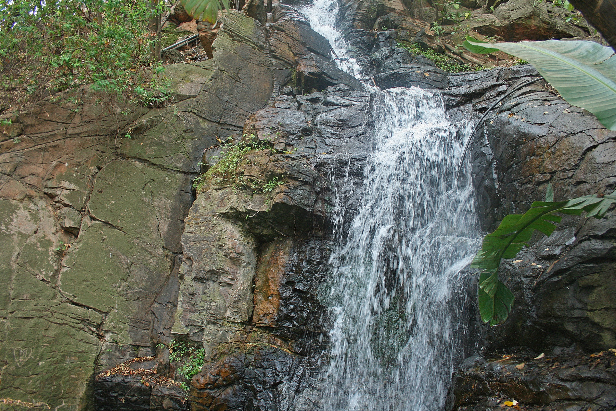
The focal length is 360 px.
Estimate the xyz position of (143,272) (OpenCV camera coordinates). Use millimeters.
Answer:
(-2775, 1126, 6082)

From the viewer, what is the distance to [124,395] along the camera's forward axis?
520 centimetres

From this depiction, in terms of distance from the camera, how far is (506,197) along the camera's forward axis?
16.5 ft

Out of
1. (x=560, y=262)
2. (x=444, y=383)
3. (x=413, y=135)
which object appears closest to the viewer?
(x=560, y=262)

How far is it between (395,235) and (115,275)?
4546 millimetres

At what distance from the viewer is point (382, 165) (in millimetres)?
6363

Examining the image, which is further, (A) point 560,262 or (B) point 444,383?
(B) point 444,383

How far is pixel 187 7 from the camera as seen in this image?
294 centimetres

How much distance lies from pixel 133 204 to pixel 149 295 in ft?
5.27

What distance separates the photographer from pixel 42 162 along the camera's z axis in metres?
5.88

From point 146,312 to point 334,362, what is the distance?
3.19 metres

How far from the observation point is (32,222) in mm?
5543

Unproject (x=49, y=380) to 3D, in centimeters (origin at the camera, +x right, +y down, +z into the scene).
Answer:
(-366, 249, 510)

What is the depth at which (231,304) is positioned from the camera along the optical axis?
5.32 m

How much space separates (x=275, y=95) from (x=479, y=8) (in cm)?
859

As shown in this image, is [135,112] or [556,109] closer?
[556,109]

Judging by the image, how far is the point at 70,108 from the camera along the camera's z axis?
6.24 m

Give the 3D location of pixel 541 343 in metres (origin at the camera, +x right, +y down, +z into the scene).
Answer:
(2.39, 1.41, 3.69)

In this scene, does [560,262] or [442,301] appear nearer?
[560,262]

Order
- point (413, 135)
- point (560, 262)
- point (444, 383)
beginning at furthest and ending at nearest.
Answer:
point (413, 135), point (444, 383), point (560, 262)

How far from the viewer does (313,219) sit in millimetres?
5617

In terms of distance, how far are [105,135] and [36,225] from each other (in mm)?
1868

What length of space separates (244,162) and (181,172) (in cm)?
152
